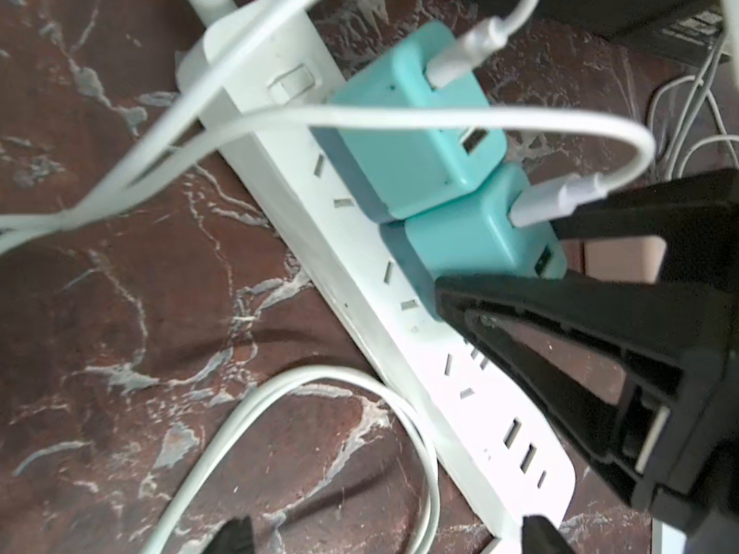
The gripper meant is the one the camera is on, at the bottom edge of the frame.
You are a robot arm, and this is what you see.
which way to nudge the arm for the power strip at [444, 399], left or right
right

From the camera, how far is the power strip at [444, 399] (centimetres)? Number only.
18.7

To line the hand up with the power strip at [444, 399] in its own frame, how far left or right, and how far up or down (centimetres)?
2.3 right / 4.1 down

